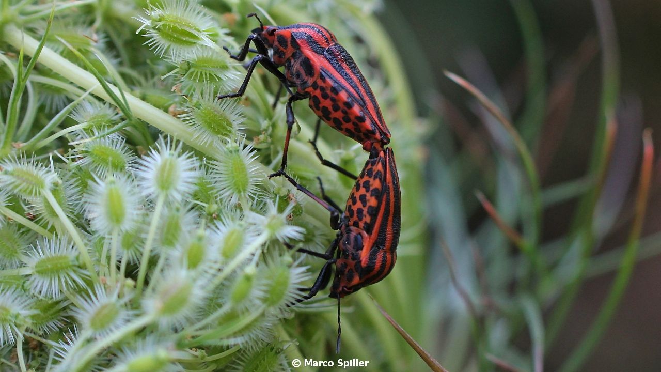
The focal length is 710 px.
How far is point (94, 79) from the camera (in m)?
0.041
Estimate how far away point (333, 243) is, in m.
0.044
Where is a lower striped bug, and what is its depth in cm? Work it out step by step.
Location: (360, 231)
Endpoints: (336, 350), (388, 148)
Span in the image = sqrt((388 - 336)**2 + (350 - 148)**2) = 209 px
True span ~ 1.3 cm
Depth = focal length * true span / span in the image = 710 * 1.3 / 209 = 4.4 cm
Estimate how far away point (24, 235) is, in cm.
4.0
